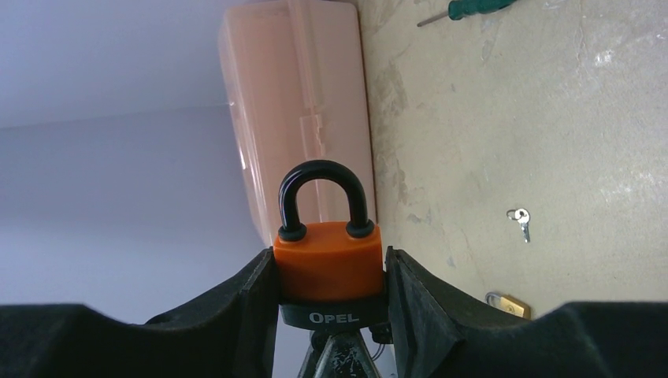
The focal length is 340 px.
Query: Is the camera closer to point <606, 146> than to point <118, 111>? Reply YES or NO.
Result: YES.
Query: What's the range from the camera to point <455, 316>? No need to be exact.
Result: About 7 cm.
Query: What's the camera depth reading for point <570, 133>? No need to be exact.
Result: About 28 cm.
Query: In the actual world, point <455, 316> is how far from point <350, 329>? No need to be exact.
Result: About 7 cm.
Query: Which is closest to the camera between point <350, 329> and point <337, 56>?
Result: Point <350, 329>.
